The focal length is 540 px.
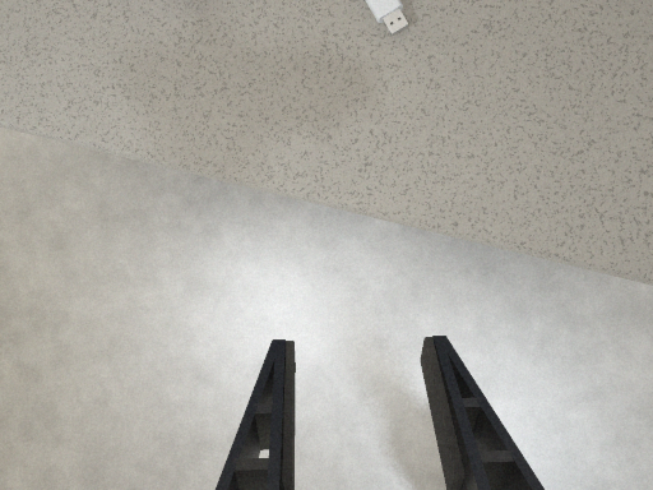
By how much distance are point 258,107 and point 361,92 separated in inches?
2.67

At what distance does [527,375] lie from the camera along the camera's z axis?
35.56 inches

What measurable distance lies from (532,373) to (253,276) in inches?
19.98

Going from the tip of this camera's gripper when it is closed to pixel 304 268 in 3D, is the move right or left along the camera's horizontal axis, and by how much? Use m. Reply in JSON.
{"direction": "left", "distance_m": 0.047}

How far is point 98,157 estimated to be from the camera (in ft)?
3.399

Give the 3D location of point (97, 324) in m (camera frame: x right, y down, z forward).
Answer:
(-0.431, 0.150, 1.020)

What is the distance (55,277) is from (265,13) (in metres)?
0.861

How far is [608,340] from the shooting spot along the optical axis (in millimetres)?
887

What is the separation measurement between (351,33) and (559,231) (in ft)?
0.585

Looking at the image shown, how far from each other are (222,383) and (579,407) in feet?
2.004

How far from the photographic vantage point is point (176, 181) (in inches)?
39.79

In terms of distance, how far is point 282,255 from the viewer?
3.196 feet

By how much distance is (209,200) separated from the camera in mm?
999

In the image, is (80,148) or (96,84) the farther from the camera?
(80,148)

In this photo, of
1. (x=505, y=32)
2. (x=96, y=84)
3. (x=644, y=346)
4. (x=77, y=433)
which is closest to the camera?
(x=505, y=32)

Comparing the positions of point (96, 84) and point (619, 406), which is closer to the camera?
point (96, 84)

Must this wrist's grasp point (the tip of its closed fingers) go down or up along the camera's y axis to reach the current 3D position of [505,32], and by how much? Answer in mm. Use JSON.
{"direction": "up", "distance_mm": 153}

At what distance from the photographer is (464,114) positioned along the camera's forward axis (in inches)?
13.14

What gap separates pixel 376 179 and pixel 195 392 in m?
0.765

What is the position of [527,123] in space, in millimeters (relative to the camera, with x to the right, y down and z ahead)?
(122, -74, 328)

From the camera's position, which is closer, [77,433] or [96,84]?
[96,84]

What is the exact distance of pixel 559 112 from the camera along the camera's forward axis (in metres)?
0.326

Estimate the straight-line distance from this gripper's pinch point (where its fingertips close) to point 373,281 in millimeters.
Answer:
834

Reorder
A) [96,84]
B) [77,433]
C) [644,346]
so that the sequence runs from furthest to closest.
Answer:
[77,433] > [644,346] > [96,84]

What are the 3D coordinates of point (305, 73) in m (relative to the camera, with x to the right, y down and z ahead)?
(-0.014, -0.111, 0.350)

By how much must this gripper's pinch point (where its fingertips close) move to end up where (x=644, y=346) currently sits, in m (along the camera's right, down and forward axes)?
(0.510, 0.142, 0.760)

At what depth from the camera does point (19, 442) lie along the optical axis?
1.032 m
